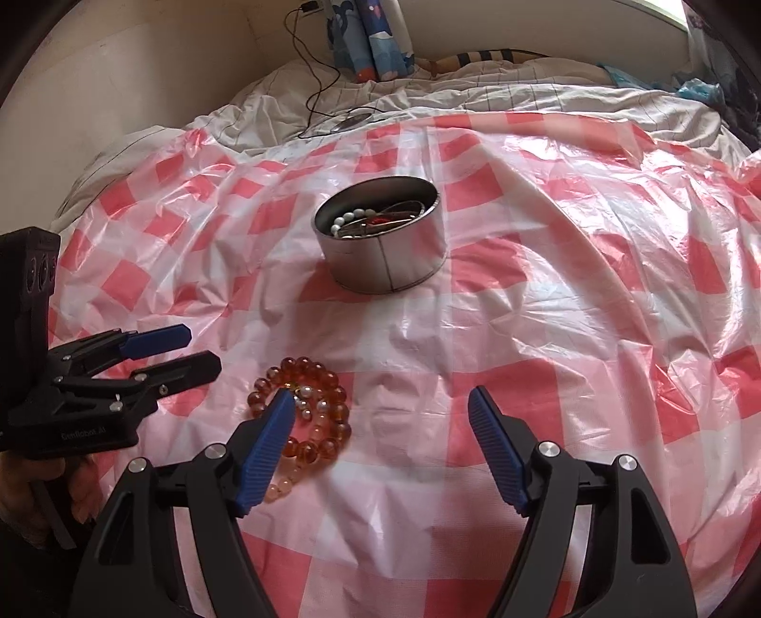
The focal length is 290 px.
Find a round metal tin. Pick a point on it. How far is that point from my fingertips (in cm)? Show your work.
Where the fingertips would meet: pixel (384, 400), depth ~ 12.9 cm
Round metal tin: pixel (388, 266), depth ~ 19.2 cm
Ahead = object depth - fingertip depth = 19.2 - 12.9 = 6.3 cm
Right of the fingertips ~ 0.3 cm
Down from the fingertips ~ -7.1 cm
Distance = sqrt(ahead**2 + right**2 + down**2) = sqrt(6.3**2 + 0.3**2 + (-7.1)**2) = 9.5 cm
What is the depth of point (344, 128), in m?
0.543
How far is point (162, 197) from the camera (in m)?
0.333
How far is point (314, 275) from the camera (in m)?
0.236
